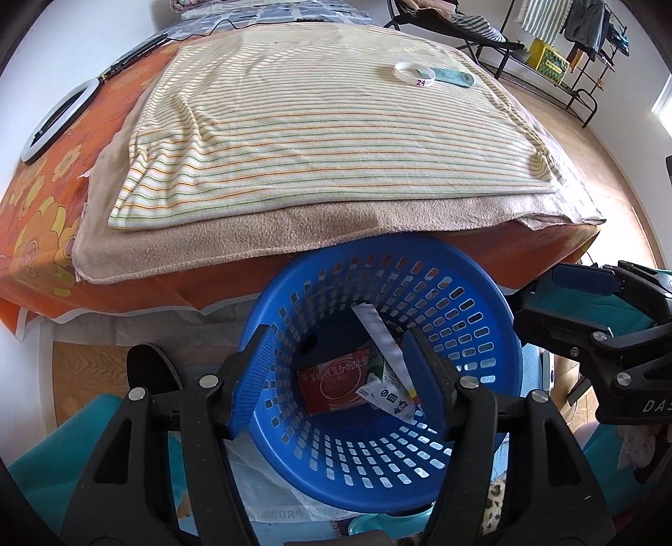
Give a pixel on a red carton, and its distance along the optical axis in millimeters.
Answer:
[332,384], 355 millimeters

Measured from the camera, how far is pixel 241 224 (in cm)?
15.4

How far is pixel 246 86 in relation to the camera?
0.219 m

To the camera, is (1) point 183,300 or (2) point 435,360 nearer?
(2) point 435,360

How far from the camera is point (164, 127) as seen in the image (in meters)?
0.180

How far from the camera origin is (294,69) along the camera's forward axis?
0.243m

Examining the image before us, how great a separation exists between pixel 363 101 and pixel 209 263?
8.05 inches

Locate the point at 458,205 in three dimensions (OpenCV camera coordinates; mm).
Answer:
(95, -46, 183)

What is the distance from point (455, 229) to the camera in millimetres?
173

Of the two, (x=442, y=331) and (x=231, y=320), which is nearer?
(x=442, y=331)

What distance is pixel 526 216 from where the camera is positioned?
193 mm

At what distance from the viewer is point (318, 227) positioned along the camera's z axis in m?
0.162

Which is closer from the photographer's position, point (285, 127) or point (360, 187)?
point (360, 187)

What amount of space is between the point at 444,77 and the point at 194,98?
33.4 centimetres

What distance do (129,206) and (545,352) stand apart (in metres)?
0.741

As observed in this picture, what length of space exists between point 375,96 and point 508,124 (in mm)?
196

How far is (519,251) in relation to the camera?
27.3 centimetres

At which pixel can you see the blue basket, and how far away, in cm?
(378, 378), 27.4 cm

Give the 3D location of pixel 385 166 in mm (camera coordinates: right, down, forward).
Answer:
(37, -74, 185)
